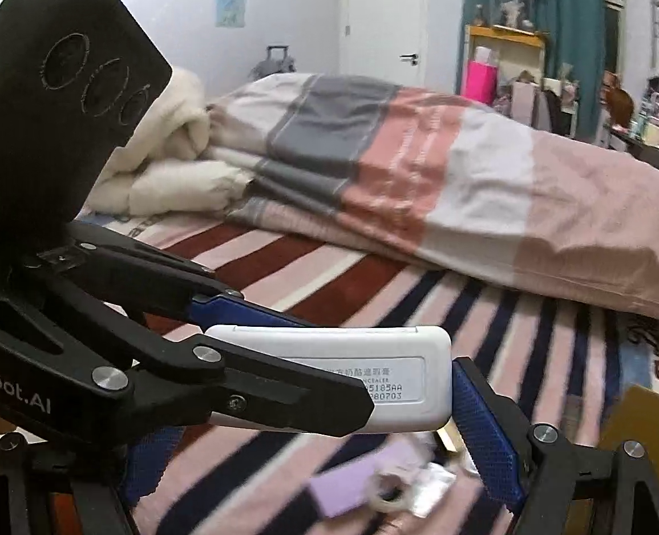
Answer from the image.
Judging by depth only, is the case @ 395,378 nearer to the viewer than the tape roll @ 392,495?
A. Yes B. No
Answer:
A.
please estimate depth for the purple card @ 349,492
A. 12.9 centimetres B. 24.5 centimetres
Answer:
B.
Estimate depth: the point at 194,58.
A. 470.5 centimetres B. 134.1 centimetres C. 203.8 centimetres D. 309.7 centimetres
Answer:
C.
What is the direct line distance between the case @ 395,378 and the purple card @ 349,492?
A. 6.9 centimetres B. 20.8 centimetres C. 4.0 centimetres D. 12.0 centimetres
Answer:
B.
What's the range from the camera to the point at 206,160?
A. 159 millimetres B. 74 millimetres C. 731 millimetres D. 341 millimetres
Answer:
C.
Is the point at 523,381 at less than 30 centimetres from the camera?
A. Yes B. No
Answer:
B.
